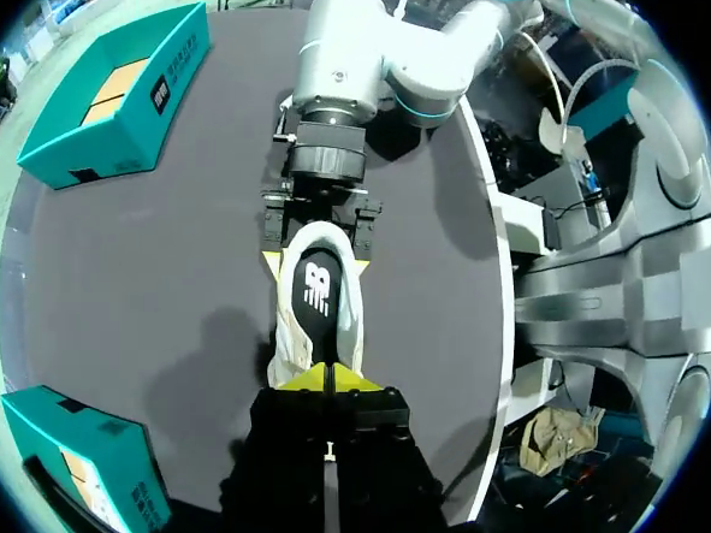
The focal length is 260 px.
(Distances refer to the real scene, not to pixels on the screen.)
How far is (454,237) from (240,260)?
338mm

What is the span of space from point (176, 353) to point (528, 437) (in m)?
1.661

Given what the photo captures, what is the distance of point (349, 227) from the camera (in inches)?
14.15

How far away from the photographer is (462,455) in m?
0.351

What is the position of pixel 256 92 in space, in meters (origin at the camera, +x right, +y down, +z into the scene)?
(-0.173, -0.319, 0.358)

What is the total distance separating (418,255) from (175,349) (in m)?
0.378

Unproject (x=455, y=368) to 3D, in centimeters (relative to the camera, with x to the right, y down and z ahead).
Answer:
(16.6, 16.6, 37.2)

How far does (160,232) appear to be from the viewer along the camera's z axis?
28.1 centimetres

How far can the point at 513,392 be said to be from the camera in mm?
667

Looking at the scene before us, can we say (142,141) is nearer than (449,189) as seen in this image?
Yes

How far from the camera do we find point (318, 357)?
0.948ft

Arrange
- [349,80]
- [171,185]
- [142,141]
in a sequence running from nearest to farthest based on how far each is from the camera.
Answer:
[349,80]
[142,141]
[171,185]

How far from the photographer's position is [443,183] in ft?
1.401

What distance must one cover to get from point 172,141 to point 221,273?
25.2cm

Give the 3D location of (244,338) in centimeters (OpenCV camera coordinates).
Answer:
(-14.1, 9.2, 29.5)

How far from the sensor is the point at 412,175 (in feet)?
1.344

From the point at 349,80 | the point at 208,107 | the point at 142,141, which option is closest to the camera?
the point at 349,80

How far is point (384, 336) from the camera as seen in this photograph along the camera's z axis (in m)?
0.347

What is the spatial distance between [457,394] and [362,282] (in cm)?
25.3

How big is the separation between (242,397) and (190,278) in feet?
0.566

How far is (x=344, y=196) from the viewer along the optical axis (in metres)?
0.265

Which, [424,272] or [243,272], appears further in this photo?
[424,272]

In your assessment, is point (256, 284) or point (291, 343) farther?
point (256, 284)
